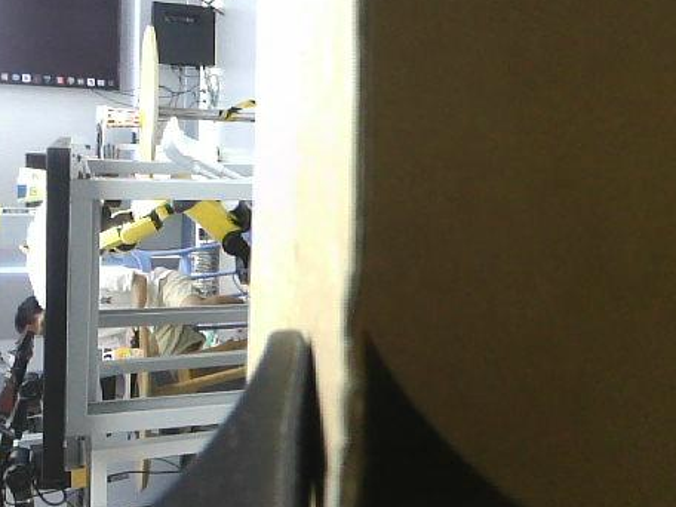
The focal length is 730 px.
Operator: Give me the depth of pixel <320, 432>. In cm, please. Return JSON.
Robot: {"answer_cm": 9.6}
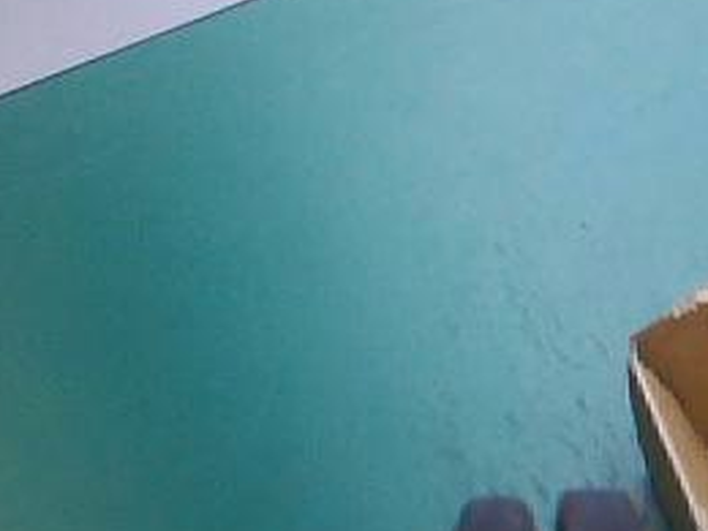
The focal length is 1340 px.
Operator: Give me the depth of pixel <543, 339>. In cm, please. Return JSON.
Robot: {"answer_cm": 49.1}
